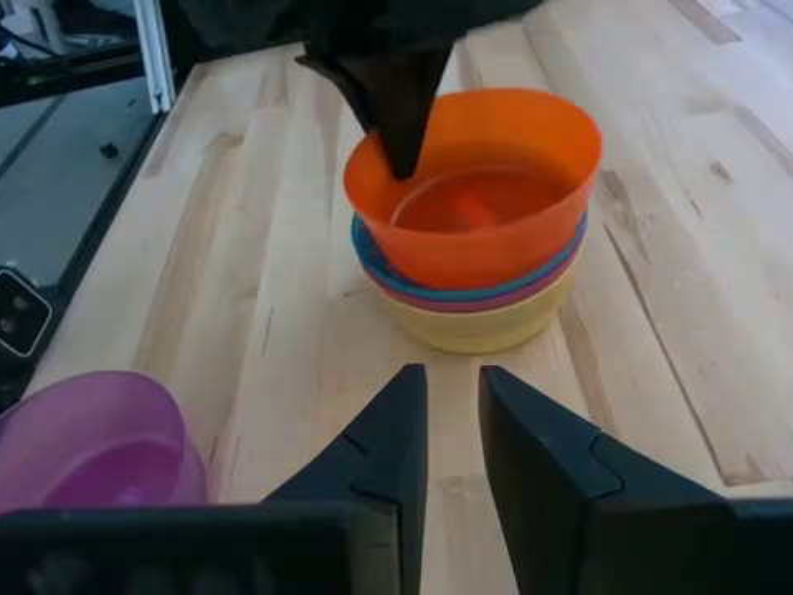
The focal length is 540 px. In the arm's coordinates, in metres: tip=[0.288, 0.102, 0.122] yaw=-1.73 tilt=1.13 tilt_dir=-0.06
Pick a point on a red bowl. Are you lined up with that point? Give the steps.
Red bowl: pixel (476, 174)
Spot straight below the gripper: (517, 585)
Gap right in the picture ≈ 0.005 m, after correcting for the viewing angle (in raw pixels, the point is left of the landing spot)
Gap up in the picture ≈ 0.184 m
Picture right, in the arm's axes = (cos(yaw), sin(yaw)) = (cos(-1.73), sin(-1.73)) = (-0.159, -0.987)
Picture up, in the arm's axes = (-sin(yaw), cos(yaw)) = (0.987, -0.159)
Move = gap right × picture right + gap up × picture up = 0.005 × (-0.159, -0.987) + 0.184 × (0.987, -0.159) = (0.181, -0.034) m
Target = tip + move = (0.288, 0.102) + (0.181, -0.034) = (0.469, 0.068) m
Length of the move = √(0.181² + (-0.034)²) = 0.184 m
Lined up (within 0.02 m)? 0.184 ≥ 0.02, so no
